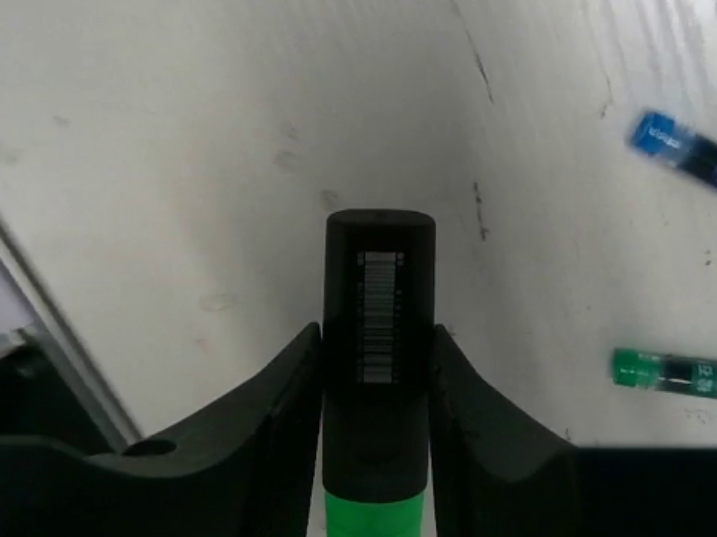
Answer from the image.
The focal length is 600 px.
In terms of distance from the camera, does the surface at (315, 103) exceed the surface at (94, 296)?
no
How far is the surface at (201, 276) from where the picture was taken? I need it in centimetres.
18.9 cm
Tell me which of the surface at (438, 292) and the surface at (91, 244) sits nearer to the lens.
the surface at (438, 292)
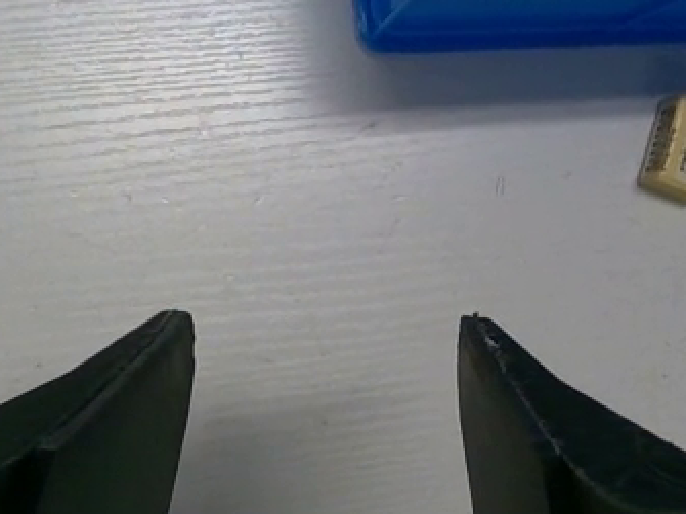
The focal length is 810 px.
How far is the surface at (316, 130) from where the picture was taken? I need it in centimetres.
26.2 cm
